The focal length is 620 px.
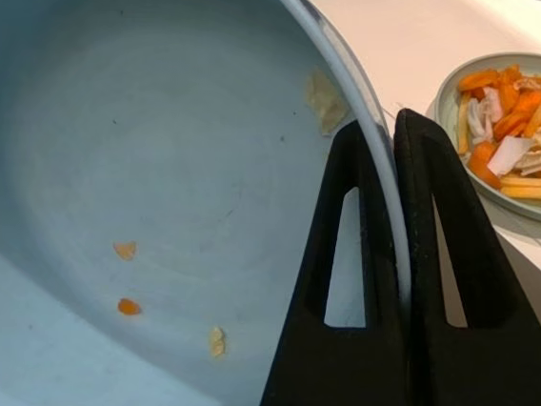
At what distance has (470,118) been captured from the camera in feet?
1.649

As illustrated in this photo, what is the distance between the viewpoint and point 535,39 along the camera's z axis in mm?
610

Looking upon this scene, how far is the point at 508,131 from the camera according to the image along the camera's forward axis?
19.16 inches

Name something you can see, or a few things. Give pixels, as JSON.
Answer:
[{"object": "dish", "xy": [43, 164]}]

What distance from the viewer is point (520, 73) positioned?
553 mm
